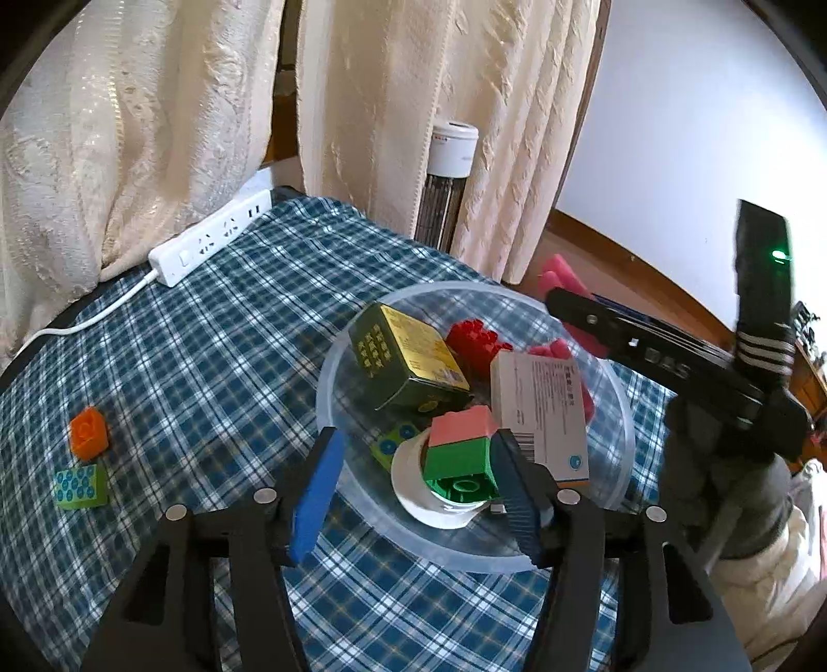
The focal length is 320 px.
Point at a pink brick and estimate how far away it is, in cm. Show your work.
Position in the image: (472, 423)
Endpoints: (430, 430), (493, 419)
Size in the image = √((493 - 430)² + (430 - 419)²) = 64 px
Physical size ≈ 3.3 cm
Depth = focal length × physical size / size in the image = 320 × 3.3 / 64 = 16.5 cm
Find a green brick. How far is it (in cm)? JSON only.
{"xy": [458, 472], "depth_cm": 14.0}
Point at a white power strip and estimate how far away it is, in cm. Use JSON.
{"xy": [176, 257], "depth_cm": 26.7}
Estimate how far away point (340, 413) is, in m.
0.184
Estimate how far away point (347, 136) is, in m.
0.427
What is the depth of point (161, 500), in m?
0.145
